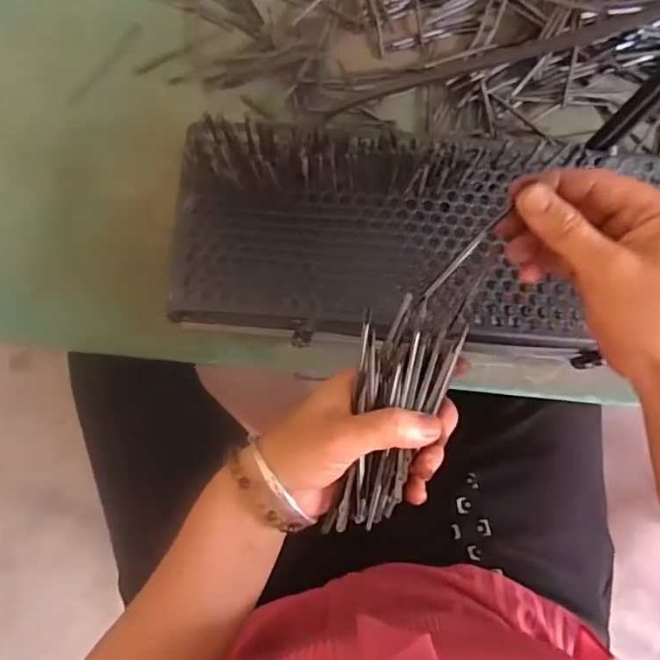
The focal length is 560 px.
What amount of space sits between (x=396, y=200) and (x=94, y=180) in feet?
0.84

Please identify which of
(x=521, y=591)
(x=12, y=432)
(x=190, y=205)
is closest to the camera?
(x=190, y=205)

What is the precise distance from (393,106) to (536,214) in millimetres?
257

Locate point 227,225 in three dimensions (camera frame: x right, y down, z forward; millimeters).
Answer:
(-71, -73, 385)

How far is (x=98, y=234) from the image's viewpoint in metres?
0.46

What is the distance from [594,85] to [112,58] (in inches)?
16.99

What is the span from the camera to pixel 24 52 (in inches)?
18.55

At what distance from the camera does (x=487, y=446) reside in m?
0.50

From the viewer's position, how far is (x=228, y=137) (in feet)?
1.23

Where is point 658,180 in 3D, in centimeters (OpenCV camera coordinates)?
(29.7, -13.5, 50.5)

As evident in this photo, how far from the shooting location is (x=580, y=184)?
11.45 inches

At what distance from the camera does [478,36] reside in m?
0.50

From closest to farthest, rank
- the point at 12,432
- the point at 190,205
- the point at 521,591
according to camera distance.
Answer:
the point at 190,205 < the point at 521,591 < the point at 12,432

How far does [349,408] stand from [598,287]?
0.14 meters

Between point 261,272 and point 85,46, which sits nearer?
point 261,272

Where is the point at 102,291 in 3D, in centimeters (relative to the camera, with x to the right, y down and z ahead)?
(-18.2, -3.1, 44.4)

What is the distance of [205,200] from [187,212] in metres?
0.01

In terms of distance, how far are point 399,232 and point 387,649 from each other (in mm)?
252

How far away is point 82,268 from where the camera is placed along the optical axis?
443mm

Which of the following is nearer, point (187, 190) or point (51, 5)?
point (187, 190)

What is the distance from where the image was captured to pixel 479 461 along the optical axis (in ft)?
1.65

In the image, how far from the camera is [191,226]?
38.2cm

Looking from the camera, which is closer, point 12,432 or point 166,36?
point 166,36
